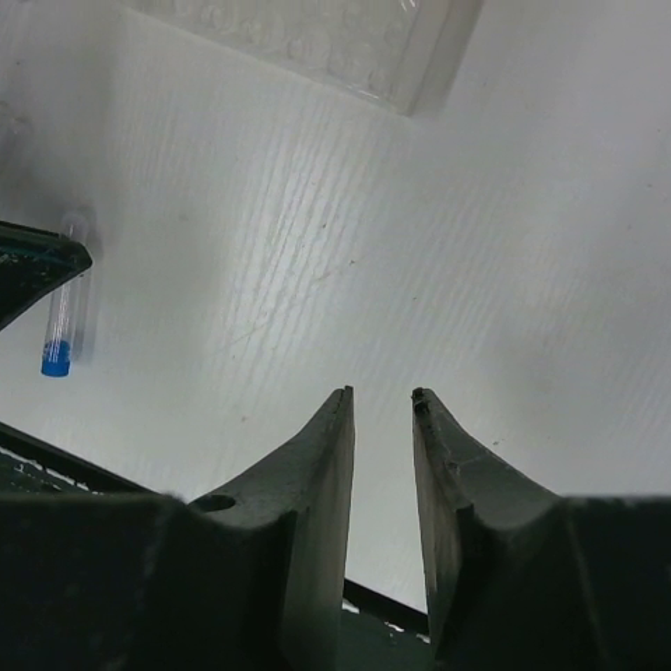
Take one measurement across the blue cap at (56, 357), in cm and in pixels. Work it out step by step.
Real size ≈ 1.9 cm
Edge pixels: (56, 340), (56, 376)
Size in the image = 376 - 340 = 36 px
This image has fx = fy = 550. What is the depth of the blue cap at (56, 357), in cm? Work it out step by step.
Distance from the camera = focal length * real size / size in the image = 550 * 1.9 / 36 = 29.0 cm
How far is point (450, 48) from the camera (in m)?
0.222
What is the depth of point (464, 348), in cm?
25.2
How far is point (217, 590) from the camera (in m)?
0.039
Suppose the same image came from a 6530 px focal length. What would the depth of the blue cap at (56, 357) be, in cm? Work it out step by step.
Distance from the camera = focal length * real size / size in the image = 6530 * 1.9 / 36 = 344.6 cm
